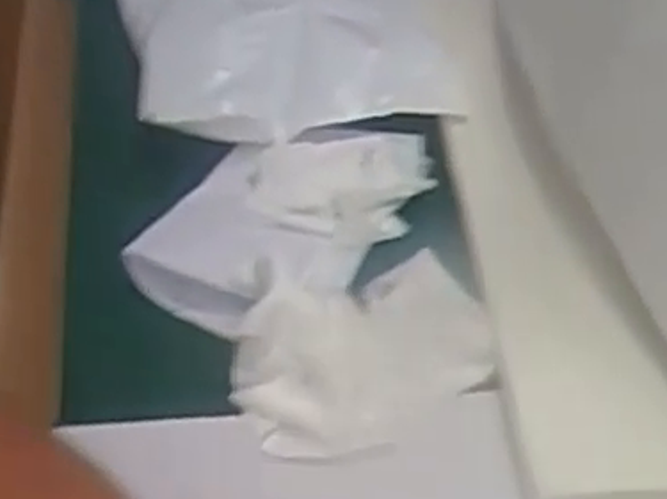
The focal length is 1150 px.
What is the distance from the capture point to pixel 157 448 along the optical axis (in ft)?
1.781

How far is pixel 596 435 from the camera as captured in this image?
0.569m

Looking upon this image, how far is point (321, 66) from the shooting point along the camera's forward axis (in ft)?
2.213

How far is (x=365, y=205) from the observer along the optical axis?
0.617 meters

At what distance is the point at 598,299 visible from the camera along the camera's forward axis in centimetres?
57.7

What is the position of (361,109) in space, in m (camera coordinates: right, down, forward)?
(0.017, -0.078, 0.657)

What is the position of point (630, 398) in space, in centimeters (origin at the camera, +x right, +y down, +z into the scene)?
(14.7, 7.4, 55.7)

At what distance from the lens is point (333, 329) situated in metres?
0.561

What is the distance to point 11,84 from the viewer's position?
2.715 feet

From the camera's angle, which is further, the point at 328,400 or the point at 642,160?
the point at 328,400

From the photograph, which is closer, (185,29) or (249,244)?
(249,244)

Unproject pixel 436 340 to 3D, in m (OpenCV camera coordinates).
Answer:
(0.052, 0.046, 0.577)

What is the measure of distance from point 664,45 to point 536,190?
16.1 centimetres

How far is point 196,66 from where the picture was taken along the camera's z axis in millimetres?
702

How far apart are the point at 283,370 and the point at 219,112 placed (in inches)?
7.08

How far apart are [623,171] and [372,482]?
182 mm

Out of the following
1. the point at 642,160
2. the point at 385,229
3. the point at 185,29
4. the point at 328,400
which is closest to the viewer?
the point at 642,160

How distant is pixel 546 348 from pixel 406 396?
9.2 cm

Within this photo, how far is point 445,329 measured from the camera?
58.4 centimetres

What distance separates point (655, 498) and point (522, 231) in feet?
0.574

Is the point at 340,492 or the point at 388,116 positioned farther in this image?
the point at 388,116

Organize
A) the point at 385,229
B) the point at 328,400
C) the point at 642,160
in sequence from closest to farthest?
1. the point at 642,160
2. the point at 328,400
3. the point at 385,229

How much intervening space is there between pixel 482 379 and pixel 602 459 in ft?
0.236
